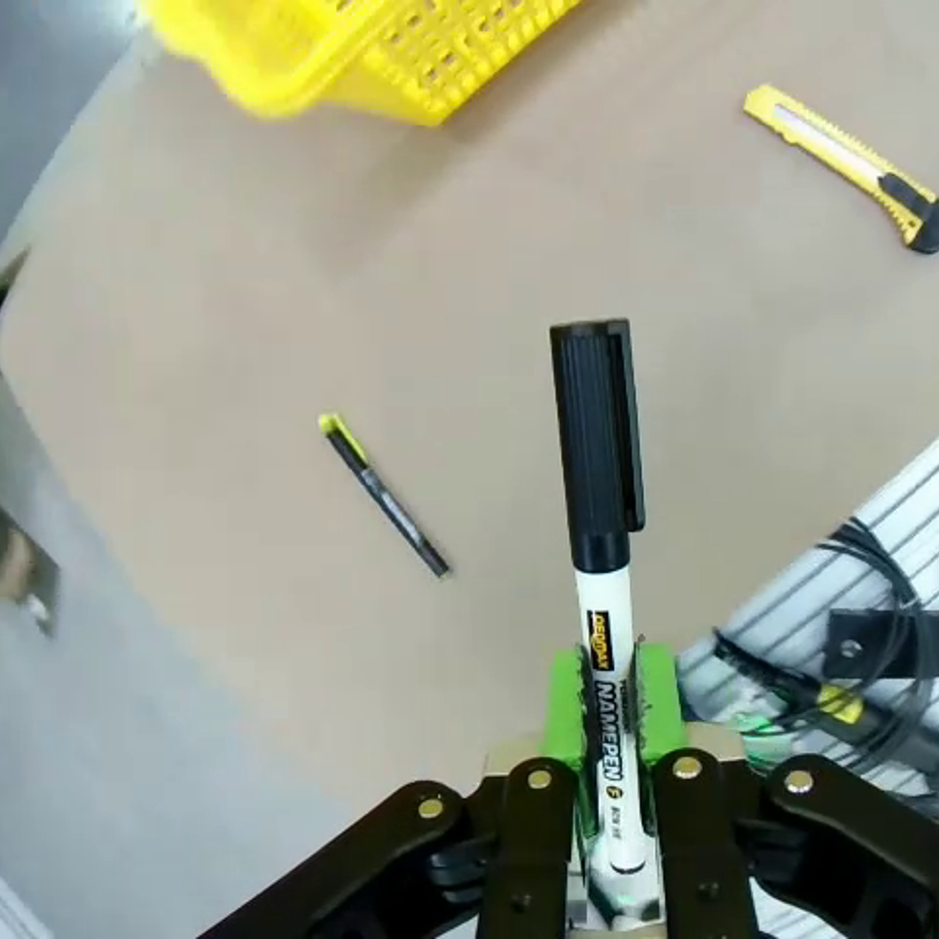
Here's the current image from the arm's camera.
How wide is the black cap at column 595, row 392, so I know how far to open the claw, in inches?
0.5 in
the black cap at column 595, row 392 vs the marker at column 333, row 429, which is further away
the marker
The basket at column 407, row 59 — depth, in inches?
11.3 in
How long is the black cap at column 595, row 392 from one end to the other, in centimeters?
4.7 cm
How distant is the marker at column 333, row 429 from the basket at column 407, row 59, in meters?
0.246 m
